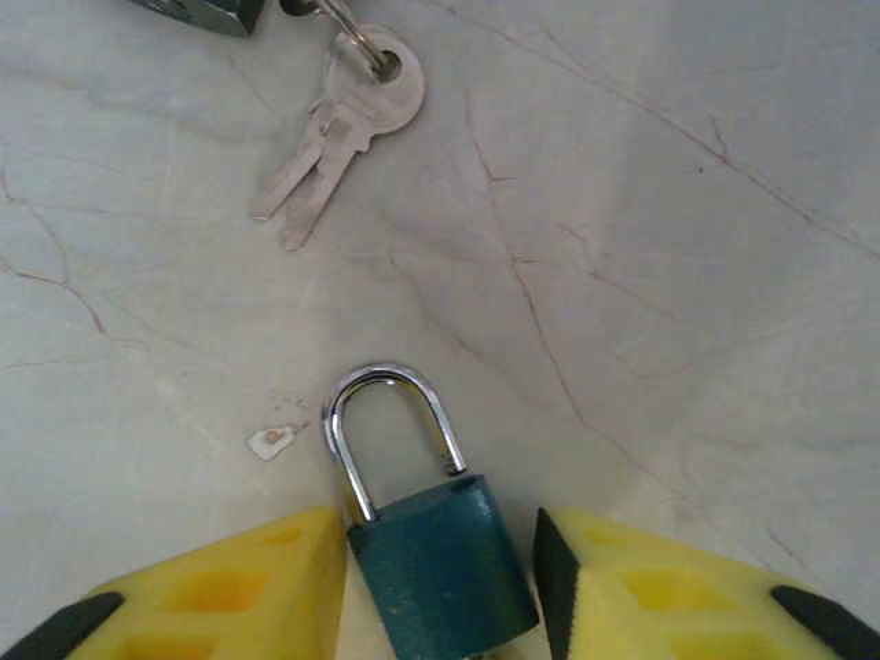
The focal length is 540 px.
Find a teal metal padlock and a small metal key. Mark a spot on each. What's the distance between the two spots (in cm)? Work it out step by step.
Teal metal padlock: at (435, 556), depth ≈ 8.4 cm
Small metal key: at (359, 109), depth ≈ 9.4 cm
Offset across the image ≈ 7.5 cm
Depth offset = 9.4 − 8.4 = 1.0 cm
Total distance = √(offset across the image² + depth offset²) = √(7.5² + 1.0²) = 7.6 cm
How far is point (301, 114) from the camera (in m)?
0.10
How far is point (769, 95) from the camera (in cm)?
9.1
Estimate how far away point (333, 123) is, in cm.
9.4
